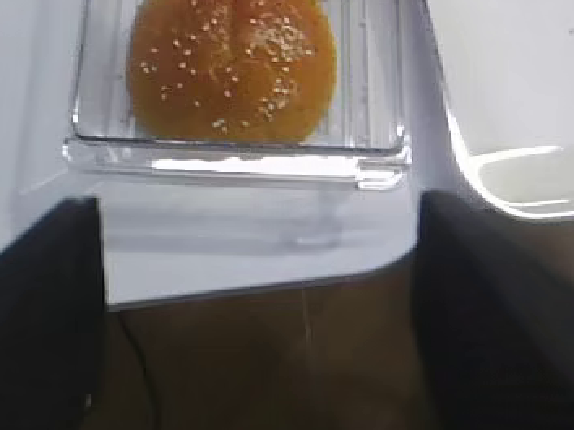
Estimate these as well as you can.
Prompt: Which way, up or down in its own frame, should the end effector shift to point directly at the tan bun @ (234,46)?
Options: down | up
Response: down

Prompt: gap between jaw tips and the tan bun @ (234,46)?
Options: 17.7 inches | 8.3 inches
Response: 8.3 inches

